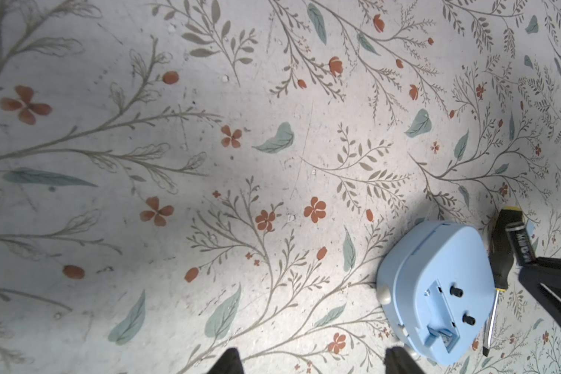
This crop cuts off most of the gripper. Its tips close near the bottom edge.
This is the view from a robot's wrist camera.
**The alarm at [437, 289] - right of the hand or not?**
yep

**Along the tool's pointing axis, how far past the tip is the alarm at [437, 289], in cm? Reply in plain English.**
The gripper's remaining advance to be level with the alarm at [437, 289] is 7.6 cm.

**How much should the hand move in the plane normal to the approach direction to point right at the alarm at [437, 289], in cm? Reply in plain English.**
To center the alarm at [437, 289] on the tool axis, the gripper moves 9.1 cm right and 3.5 cm down.

